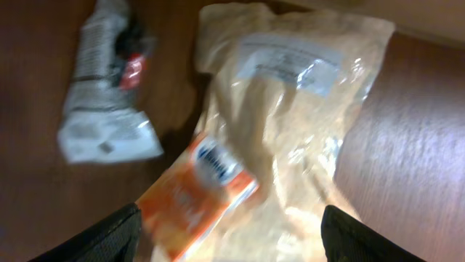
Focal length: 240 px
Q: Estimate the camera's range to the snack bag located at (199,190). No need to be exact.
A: 0.15m.
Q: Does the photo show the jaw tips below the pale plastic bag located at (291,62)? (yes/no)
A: Yes.
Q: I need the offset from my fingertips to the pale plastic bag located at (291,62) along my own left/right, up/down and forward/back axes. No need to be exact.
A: 0.04m right; 0.05m up; 0.10m forward.
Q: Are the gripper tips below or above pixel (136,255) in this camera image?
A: Above.
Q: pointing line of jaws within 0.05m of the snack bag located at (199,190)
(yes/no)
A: Yes.
